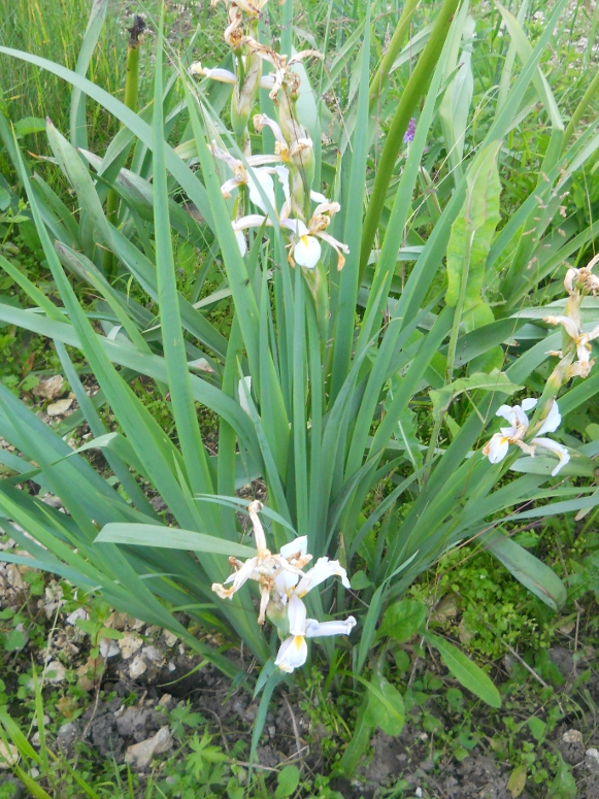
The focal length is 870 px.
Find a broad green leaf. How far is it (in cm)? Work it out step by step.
Location: (474, 240)
Edges: (464, 327), (487, 145)
Size in pixels = sqrt((487 - 464)^2 + (327 - 145)^2) = 183 px
Real size: about 14.8 cm
Distance from the camera = focal length * real size / size in pixels = 870 * 14.8 / 183 = 70.4 cm
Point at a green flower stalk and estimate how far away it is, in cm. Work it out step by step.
Location: (133, 105)
Edges: (106, 274), (139, 17)
Size in pixels = sqrt((139 - 106)^2 + (274 - 17)^2) = 259 px
Real size: about 30.2 cm
Distance from the camera = focal length * real size / size in pixels = 870 * 30.2 / 259 = 101.4 cm
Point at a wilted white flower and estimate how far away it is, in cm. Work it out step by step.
Location: (287, 592)
Edges: (247, 509), (305, 660)
Size in pixels = sqrt((305 - 247)^2 + (660 - 509)^2) = 162 px
Real size: about 11.7 cm
Distance from the camera = focal length * real size / size in pixels = 870 * 11.7 / 162 = 62.8 cm
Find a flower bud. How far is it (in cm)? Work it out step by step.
Location: (245, 96)
Edges: (236, 135), (257, 55)
Size in pixels = sqrt((257 - 236)^2 + (135 - 55)^2) = 83 px
Real size: about 6.4 cm
Distance from the camera = focal length * real size / size in pixels = 870 * 6.4 / 83 = 67.1 cm
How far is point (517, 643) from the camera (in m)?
0.899
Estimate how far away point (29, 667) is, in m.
0.895
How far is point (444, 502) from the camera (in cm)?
77.3
